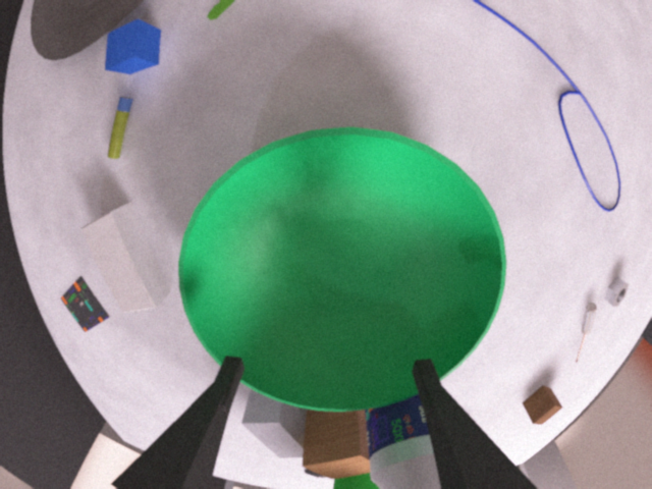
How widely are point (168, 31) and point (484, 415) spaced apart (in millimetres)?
514

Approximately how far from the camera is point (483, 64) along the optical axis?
11.9 cm

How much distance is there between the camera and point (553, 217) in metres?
0.156

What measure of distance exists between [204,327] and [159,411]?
11.46 inches

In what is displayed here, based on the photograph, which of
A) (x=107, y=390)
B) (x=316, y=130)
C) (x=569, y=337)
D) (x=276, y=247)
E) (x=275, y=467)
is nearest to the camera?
(x=316, y=130)

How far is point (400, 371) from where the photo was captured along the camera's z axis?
16.8 cm

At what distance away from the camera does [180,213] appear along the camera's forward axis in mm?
162

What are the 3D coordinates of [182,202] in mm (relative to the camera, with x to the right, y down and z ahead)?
(-96, -28, 159)

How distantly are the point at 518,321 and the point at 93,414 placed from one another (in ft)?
2.767

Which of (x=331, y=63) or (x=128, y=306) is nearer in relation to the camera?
(x=331, y=63)

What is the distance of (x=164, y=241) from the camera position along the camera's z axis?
0.171 metres

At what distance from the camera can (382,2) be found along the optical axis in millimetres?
108

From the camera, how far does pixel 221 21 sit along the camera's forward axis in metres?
0.113

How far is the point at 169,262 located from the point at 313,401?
147mm

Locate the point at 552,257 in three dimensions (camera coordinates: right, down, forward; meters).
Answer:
(0.196, 0.011, 0.170)

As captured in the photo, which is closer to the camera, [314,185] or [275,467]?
[314,185]

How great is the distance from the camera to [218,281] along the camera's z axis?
0.486 feet
